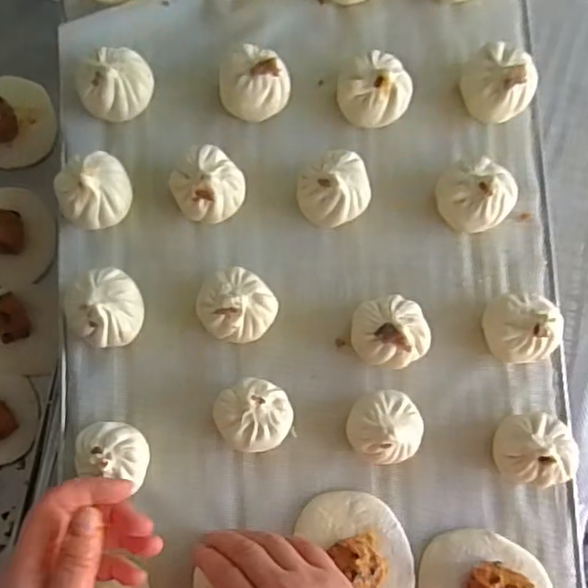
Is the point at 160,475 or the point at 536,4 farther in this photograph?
the point at 536,4

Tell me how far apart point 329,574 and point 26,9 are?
66.5 cm

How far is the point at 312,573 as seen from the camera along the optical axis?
14.94 inches

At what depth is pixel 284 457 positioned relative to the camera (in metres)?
0.463

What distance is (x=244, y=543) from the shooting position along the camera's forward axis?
0.401 m

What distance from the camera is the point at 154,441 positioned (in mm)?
458

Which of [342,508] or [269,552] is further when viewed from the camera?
[342,508]

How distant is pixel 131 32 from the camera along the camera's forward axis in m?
0.541

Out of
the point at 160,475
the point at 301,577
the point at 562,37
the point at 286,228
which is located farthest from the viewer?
the point at 562,37

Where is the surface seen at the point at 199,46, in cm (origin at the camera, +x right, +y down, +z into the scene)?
(-8.3, -19.8, 55.2)

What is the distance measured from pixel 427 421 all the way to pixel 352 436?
6.5cm

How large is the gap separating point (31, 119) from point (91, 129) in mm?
175

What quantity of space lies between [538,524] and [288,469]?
0.642 feet

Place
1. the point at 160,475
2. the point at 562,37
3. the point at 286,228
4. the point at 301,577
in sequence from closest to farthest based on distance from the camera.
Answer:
the point at 301,577 < the point at 160,475 < the point at 286,228 < the point at 562,37

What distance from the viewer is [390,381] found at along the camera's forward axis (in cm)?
48.9

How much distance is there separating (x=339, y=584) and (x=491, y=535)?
14.2cm

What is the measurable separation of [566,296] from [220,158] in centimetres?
30.5

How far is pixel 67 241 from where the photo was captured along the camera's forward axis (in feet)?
1.617

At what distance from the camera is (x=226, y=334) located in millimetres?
460

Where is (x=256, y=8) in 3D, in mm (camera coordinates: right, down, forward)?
(-36, -230, 565)

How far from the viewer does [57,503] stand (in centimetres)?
31.0

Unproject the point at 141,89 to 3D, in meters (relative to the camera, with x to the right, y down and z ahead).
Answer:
(-0.122, -0.153, 0.505)

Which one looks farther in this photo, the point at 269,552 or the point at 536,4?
the point at 536,4
